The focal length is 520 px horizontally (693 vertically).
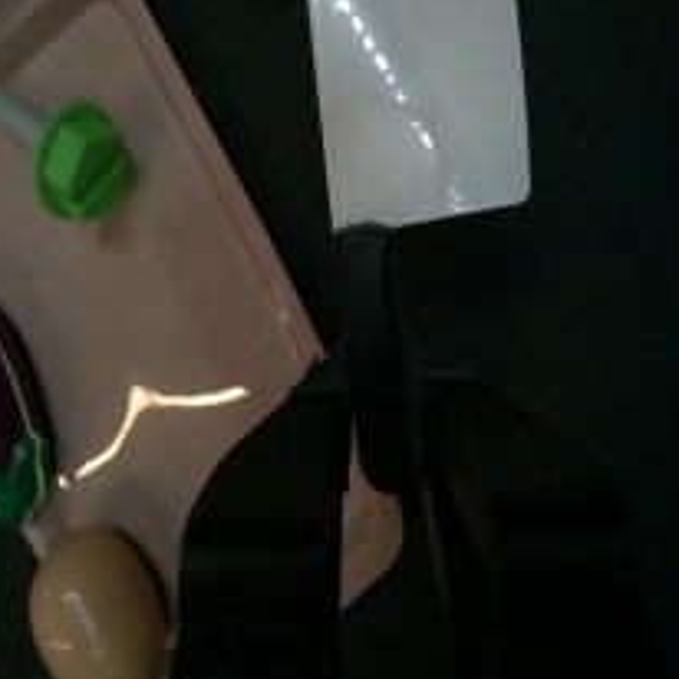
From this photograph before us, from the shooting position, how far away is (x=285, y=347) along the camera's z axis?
0.625ft

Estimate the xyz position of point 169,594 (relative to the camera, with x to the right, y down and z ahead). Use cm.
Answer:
(-6.9, 7.8, 21.6)

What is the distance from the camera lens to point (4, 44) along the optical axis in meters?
0.183

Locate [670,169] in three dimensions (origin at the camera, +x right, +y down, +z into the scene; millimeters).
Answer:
(108, -42, 163)

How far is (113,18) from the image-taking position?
18.1cm

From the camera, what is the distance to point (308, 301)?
187mm

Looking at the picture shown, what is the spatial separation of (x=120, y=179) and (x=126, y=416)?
0.228 feet

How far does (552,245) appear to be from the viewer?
173mm

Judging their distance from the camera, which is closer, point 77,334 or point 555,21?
point 555,21

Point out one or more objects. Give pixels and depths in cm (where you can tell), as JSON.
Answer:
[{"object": "cleaver", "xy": [407, 57]}, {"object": "potato", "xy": [100, 618], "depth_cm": 19.7}, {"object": "pink tray", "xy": [159, 248], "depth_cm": 19.2}]

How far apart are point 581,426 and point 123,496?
0.177 metres

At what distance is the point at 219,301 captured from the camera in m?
0.192

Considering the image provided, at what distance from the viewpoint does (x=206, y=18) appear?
17.7cm

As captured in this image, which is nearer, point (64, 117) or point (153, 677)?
point (64, 117)

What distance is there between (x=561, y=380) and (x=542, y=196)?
49mm

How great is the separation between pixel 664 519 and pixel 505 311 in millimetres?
80

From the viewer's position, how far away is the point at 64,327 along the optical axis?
20.4 centimetres
